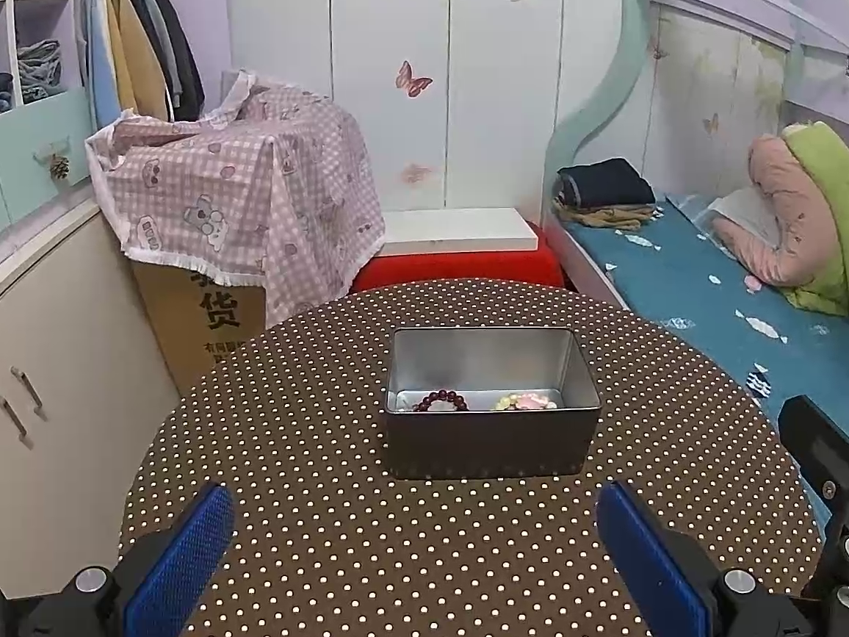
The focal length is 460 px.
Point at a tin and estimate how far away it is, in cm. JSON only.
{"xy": [490, 447], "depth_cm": 30.2}
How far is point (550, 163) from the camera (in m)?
1.559
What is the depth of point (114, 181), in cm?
81.0
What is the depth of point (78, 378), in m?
0.761
